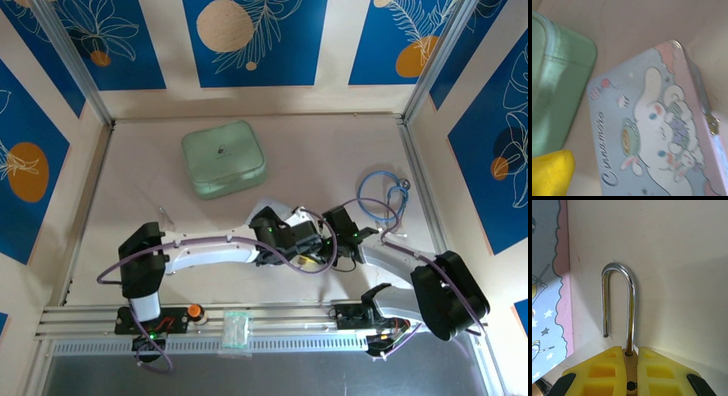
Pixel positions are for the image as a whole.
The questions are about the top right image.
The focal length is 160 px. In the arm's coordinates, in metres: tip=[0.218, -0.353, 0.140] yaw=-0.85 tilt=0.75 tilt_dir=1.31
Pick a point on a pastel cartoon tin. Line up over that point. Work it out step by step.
Pastel cartoon tin: pixel (655, 131)
Spot straight below the gripper: (680, 146)
Error right in the image ≈ -0.024 m
Error up in the image ≈ 0.012 m
Image right, in the arm's axes = (cos(yaw), sin(yaw)) = (cos(-0.85), sin(-0.85)) = (0.660, -0.751)
Image up, in the arm's axes = (-sin(yaw), cos(yaw)) = (0.751, 0.660)
Move = error right × image right + error up × image up = -0.024 × (0.660, -0.751) + 0.012 × (0.751, 0.660) = (-0.007, 0.026) m
New position = tip + move = (0.218, -0.353) + (-0.007, 0.026) = (0.211, -0.327) m
Distance to move = √((-0.007)² + 0.026²) = 0.027 m
Lined up already (within 0.02 m)? 0.027 ≥ 0.02, so no
